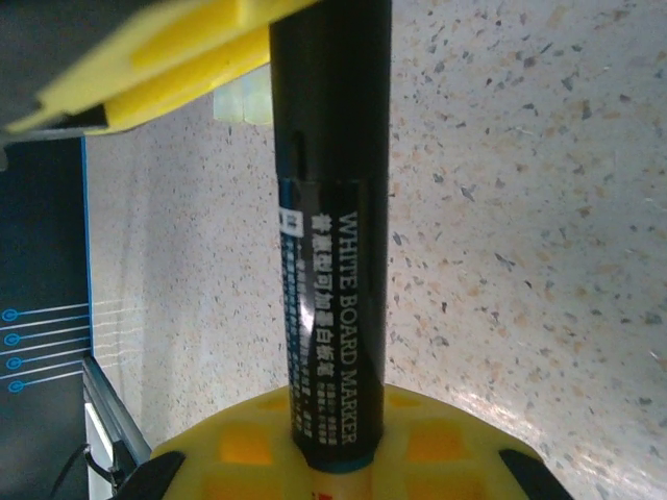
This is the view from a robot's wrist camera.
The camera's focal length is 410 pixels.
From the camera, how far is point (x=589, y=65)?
9.9 centimeters

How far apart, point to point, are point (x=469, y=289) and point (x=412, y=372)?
4.0 centimeters

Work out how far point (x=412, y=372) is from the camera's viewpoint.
14.7 centimeters

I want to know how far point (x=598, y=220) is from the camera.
10.0 centimeters

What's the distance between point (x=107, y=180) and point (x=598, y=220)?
48.6 centimeters

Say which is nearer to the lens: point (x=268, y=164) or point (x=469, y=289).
point (x=469, y=289)

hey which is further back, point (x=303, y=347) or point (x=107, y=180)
point (x=107, y=180)

